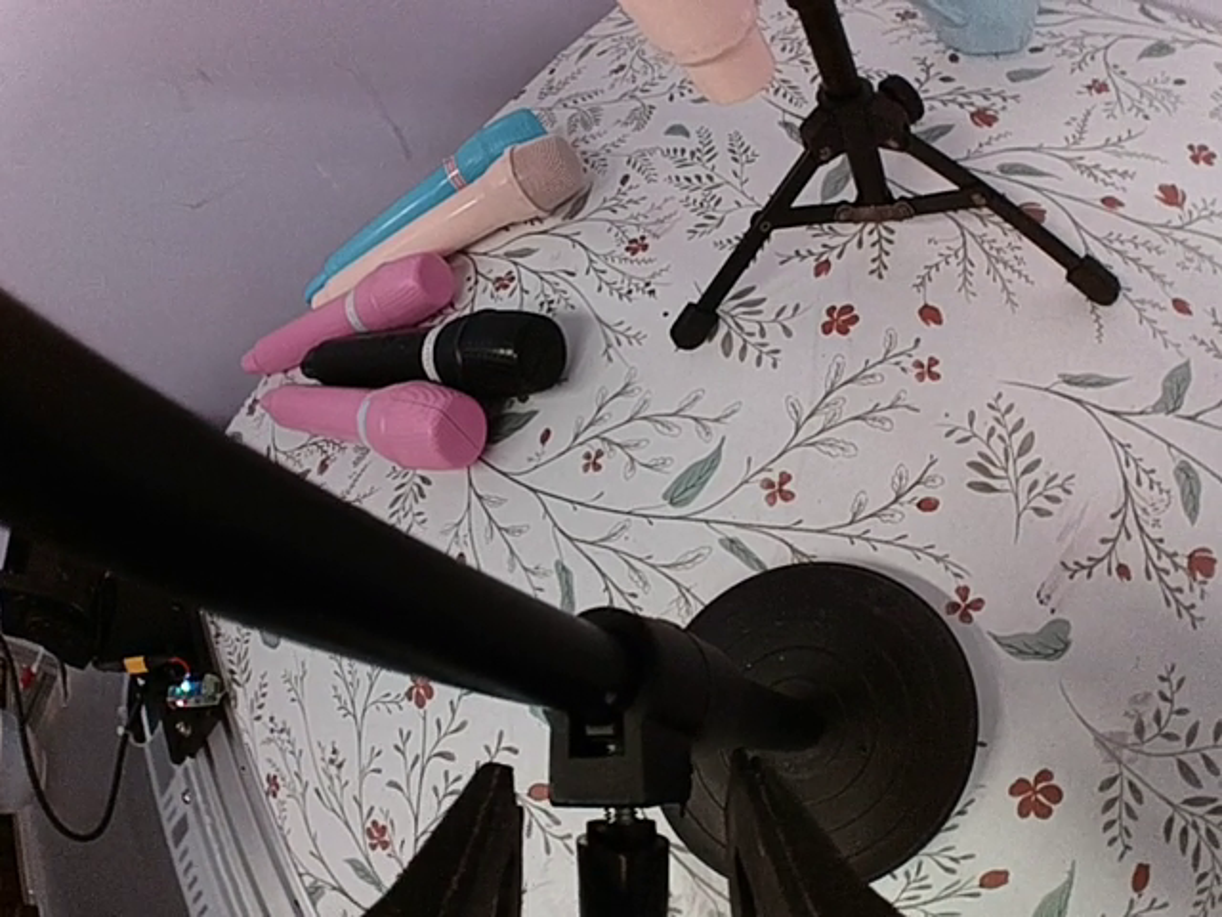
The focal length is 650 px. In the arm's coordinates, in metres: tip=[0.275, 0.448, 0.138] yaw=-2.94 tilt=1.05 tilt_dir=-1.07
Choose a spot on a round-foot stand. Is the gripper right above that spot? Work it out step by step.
Round-foot stand: pixel (837, 635)
Spot straight below the gripper: (621, 787)
Error right in the image: about 0.020 m
Error up in the image: about 0.046 m
Image right, in the arm's axes = (cos(yaw), sin(yaw)) = (cos(-2.94), sin(-2.94)) = (-0.980, -0.200)
Image up, in the arm's axes = (-sin(yaw), cos(yaw)) = (0.200, -0.980)
Move = error right * image right + error up * image up = 0.020 * (-0.980, -0.200) + 0.046 * (0.200, -0.980) = (-0.010, -0.049) m
Goal = tip + move = (0.275, 0.448) + (-0.010, -0.049) = (0.265, 0.399) m
Distance to move = sqrt((-0.010)^2 + (-0.049)^2) = 0.050 m
Lined up (within 0.02 m)? 0.050 >= 0.02, so no
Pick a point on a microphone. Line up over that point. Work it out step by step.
Microphone: pixel (489, 354)
Spot straight below the gripper: (621, 787)
Error right in the image: about -0.106 m
Error up in the image: about 0.188 m
Image right, in the arm's axes = (cos(yaw), sin(yaw)) = (cos(-2.94), sin(-2.94)) = (-0.980, -0.200)
Image up, in the arm's axes = (-sin(yaw), cos(yaw)) = (0.200, -0.980)
Move = error right * image right + error up * image up = -0.106 * (-0.980, -0.200) + 0.188 * (0.200, -0.980) = (0.141, -0.163) m
Goal = tip + move = (0.275, 0.448) + (0.141, -0.163) = (0.416, 0.285) m
Distance to move = sqrt(0.141^2 + (-0.163)^2) = 0.216 m
Lined up before moving (within 0.02 m)? 0.216 >= 0.02, so no
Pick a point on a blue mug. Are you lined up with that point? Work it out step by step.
Blue mug: pixel (978, 27)
Spot straight below the gripper: (621, 787)
Error right in the image: about 0.180 m
Error up in the image: about 0.326 m
Image right, in the arm's axes = (cos(yaw), sin(yaw)) = (cos(-2.94), sin(-2.94)) = (-0.980, -0.200)
Image up, in the arm's axes = (-sin(yaw), cos(yaw)) = (0.200, -0.980)
Move = error right * image right + error up * image up = 0.180 * (-0.980, -0.200) + 0.326 * (0.200, -0.980) = (-0.111, -0.355) m
Goal = tip + move = (0.275, 0.448) + (-0.111, -0.355) = (0.164, 0.093) m
Distance to move = sqrt((-0.111)^2 + (-0.355)^2) = 0.372 m
Lined up (within 0.02 m)? 0.372 >= 0.02, so no
